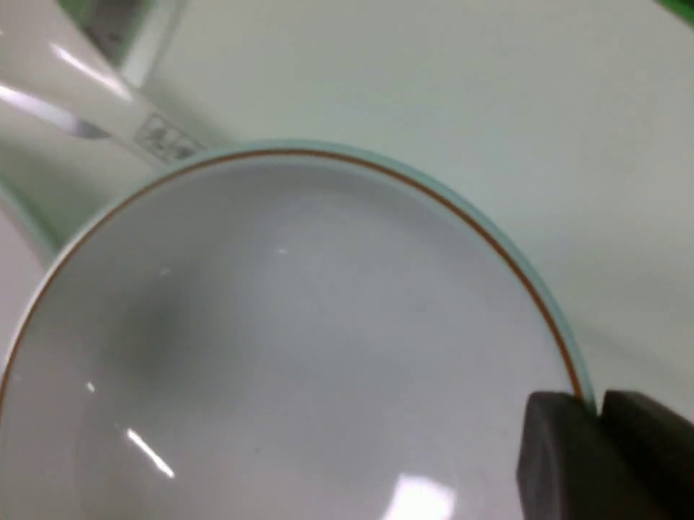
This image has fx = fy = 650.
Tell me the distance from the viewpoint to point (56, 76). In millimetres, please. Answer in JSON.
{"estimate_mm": 185}
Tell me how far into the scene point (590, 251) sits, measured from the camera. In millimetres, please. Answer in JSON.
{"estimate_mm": 197}
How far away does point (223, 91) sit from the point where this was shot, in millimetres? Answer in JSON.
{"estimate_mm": 197}
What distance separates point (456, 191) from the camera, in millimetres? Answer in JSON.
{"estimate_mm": 197}
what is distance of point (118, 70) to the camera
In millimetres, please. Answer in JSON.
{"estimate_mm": 193}
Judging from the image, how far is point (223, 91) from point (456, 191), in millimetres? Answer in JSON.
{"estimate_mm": 76}
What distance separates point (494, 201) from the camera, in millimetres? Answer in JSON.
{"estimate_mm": 198}
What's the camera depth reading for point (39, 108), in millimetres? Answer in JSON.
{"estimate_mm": 187}
